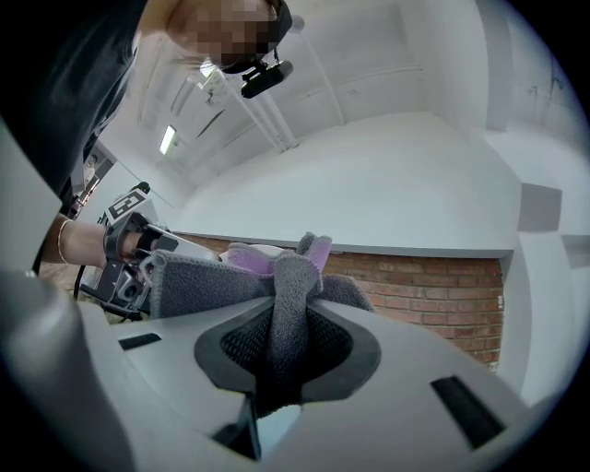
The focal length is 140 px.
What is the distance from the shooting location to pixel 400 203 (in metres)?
0.622

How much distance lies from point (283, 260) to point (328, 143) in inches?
63.97

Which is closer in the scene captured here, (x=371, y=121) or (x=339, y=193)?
(x=339, y=193)

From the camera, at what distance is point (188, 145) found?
240.8 cm

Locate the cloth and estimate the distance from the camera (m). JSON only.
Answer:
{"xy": [293, 277], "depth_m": 0.098}

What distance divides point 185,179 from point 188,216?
6.343ft

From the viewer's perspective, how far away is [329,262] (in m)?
0.802

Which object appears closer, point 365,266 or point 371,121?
point 365,266

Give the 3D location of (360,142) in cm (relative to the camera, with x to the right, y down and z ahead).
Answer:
(64.3, -81.6, 108.6)

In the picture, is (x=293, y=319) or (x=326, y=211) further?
(x=326, y=211)

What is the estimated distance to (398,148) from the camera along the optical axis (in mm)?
823

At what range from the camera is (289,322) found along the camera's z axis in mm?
85

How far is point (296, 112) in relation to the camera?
1555mm

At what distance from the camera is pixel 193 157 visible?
2747 mm

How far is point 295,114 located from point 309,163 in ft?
3.225

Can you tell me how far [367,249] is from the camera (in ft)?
2.101

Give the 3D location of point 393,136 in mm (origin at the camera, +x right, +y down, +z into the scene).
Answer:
(895, -823, 924)

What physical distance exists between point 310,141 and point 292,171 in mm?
641
